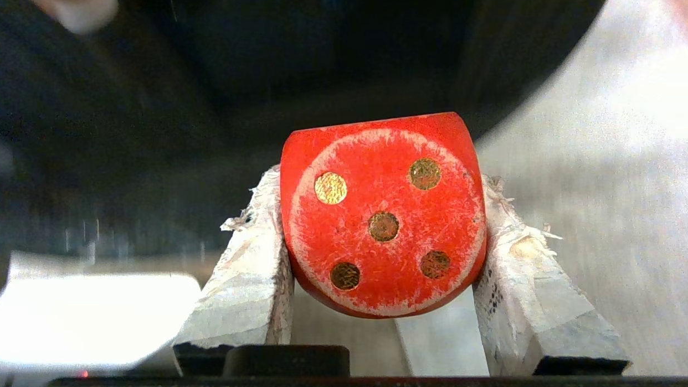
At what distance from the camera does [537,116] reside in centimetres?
72.3

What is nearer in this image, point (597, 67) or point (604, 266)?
point (604, 266)

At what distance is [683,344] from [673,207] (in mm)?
242

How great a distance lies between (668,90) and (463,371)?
70.6 centimetres

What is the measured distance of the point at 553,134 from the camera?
2.327ft

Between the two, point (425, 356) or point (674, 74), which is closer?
point (425, 356)

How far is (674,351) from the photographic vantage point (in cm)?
58.1

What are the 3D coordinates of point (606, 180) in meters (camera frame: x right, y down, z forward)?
(0.507, -0.026, 0.675)

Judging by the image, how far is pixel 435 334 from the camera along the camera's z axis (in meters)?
0.618

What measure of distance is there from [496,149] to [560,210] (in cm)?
16.5

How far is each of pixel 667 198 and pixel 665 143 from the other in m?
0.115

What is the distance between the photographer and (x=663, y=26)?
0.768m

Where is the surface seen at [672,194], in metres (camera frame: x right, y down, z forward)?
(0.619, 0.002, 0.657)

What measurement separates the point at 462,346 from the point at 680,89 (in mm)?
694

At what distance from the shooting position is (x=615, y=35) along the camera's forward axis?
0.769 meters

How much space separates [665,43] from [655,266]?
1.613 ft

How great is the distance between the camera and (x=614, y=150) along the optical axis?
691 millimetres

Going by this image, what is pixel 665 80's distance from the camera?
0.729 meters

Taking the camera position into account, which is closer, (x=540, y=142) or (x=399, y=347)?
(x=399, y=347)

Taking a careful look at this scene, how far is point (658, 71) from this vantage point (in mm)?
738

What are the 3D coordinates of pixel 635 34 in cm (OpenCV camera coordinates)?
(63.8, -34.8, 76.7)
